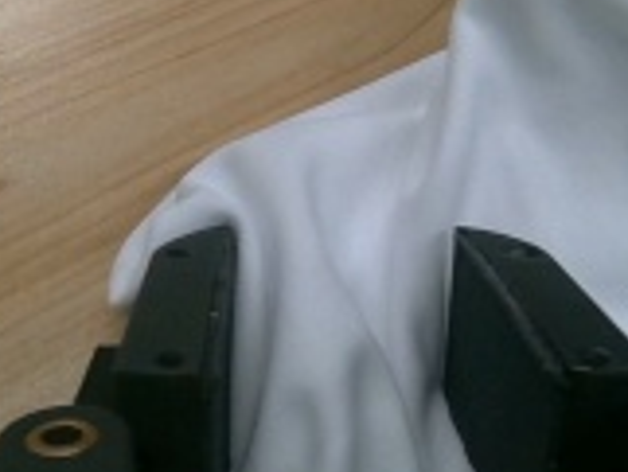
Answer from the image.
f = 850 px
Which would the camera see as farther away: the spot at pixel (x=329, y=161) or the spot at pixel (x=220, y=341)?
spot at pixel (x=329, y=161)
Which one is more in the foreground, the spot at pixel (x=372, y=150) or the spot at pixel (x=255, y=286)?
spot at pixel (x=255, y=286)
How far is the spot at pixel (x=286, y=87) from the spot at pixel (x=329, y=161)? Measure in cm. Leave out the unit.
2.7
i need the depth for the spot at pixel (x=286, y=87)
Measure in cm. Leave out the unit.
14.1
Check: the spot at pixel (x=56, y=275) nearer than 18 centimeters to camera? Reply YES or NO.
YES
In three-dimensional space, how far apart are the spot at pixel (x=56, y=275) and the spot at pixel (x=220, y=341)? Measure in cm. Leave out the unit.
4.7
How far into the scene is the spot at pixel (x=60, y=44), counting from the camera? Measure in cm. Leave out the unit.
14.0
